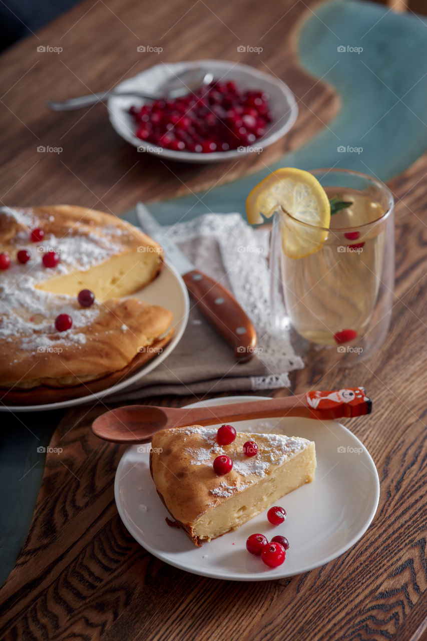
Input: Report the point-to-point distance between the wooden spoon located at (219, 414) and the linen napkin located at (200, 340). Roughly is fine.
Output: 9 cm
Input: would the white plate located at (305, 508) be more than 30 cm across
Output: No
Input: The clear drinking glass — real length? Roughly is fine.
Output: 13 cm
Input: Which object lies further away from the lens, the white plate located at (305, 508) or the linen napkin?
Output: The linen napkin
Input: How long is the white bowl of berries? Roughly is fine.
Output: 17 cm
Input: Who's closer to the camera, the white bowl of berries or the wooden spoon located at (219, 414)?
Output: The wooden spoon
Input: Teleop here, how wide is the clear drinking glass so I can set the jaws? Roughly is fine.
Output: 9 cm
